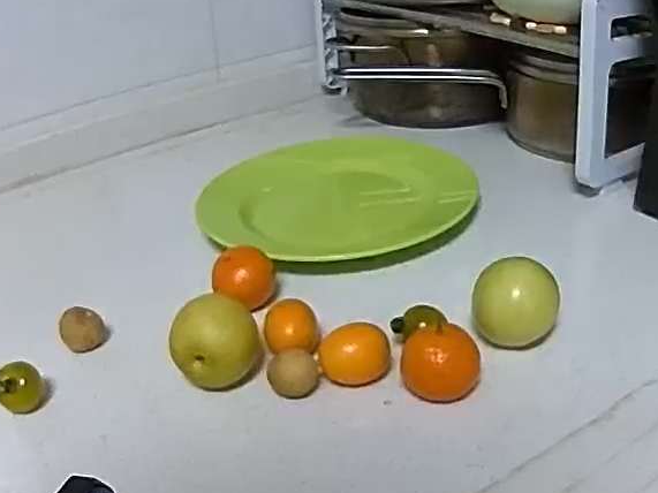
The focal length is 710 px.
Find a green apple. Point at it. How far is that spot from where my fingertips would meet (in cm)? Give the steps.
Where the fingertips would meet: at (423, 461), depth ≈ 12.9 cm
Green apple: at (516, 302), depth ≈ 37.8 cm
Forward = object depth − fingertip depth = 37.8 − 12.9 = 24.9 cm
Right of the fingertips ≈ 5.2 cm
Down from the fingertips ≈ -1.7 cm
Straight-line distance = √(forward² + right² + down²) = √(24.9² + 5.2² + (-1.7)²) = 25.5 cm
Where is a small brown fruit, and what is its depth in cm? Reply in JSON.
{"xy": [81, 327], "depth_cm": 40.1}
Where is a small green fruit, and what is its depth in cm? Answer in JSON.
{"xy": [21, 385], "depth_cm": 35.0}
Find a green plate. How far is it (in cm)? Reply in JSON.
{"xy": [338, 201], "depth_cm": 57.1}
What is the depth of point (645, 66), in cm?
55.3
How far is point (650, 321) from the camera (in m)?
0.42
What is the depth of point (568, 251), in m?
0.49
